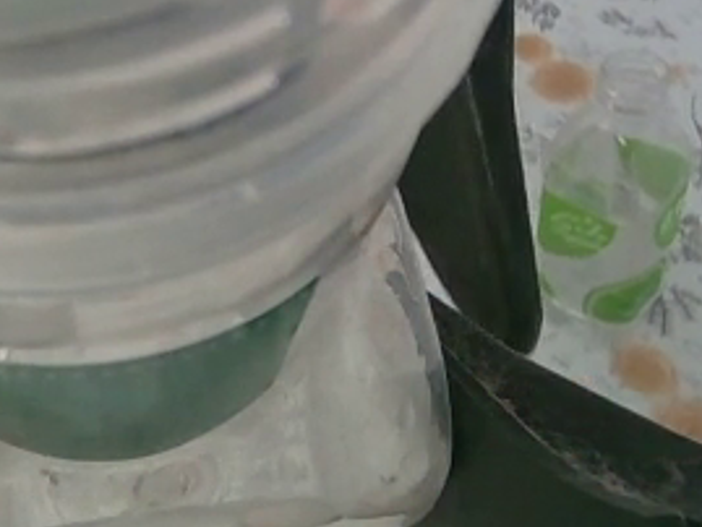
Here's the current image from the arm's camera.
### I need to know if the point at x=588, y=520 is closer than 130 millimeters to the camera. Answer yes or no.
Yes

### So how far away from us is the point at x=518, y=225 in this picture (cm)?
17.7 centimeters

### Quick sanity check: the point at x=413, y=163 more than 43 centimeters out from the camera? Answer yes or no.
No

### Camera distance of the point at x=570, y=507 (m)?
0.082 meters

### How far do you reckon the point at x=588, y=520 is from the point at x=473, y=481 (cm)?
2.7 centimeters

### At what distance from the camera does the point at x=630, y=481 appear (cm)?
8.2 centimeters

